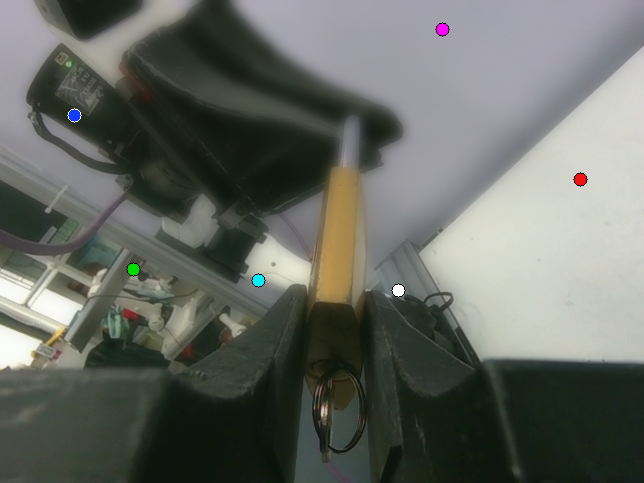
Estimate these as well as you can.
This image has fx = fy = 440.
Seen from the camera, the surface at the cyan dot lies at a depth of five hundred eighty millimetres.
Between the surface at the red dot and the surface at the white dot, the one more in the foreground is the surface at the red dot.
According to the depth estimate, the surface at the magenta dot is six hundred fifty-eight millimetres from the camera.
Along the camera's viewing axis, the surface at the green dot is one thousand eight millimetres out.
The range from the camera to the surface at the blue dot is two hundred sixty-six millimetres.
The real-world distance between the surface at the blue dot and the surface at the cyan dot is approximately three hundred forty-five millimetres.
